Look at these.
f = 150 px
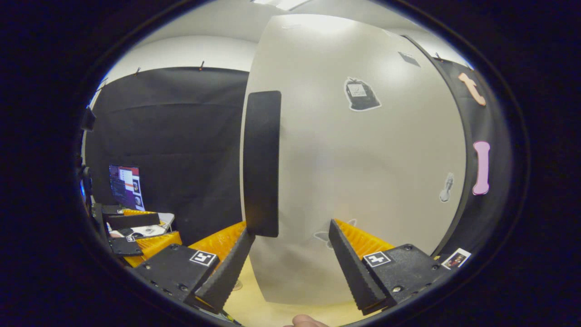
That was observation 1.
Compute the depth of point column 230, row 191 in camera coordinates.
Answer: 76.5 cm
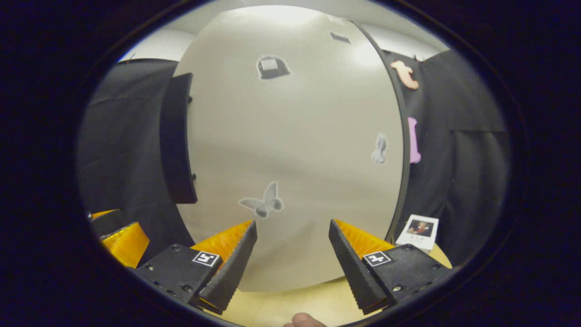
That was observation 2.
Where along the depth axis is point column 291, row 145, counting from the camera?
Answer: 16.8 cm
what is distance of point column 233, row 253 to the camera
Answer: 8.3 cm
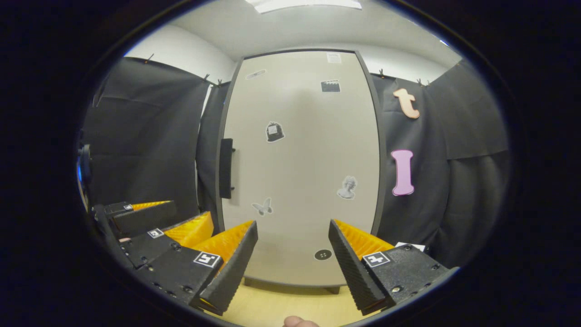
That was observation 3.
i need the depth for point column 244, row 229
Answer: 13.1 cm
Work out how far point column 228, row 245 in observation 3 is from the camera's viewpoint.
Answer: 9.2 cm
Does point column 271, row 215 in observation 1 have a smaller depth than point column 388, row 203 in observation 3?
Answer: yes
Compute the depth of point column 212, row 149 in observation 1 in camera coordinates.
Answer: 81.9 cm
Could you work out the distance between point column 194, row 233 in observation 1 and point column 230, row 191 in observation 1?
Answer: 52.7 cm
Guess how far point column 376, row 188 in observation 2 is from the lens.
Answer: 20.3 cm
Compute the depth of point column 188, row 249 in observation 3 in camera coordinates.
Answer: 6.3 cm
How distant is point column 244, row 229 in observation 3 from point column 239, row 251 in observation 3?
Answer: 4.2 cm
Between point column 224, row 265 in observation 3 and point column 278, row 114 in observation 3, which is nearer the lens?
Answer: point column 224, row 265 in observation 3
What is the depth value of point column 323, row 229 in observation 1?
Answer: 15.5 cm
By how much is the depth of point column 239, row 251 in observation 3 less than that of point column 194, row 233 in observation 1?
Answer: 68.4 cm
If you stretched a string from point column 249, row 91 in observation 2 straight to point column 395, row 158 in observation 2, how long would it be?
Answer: 24.9 cm
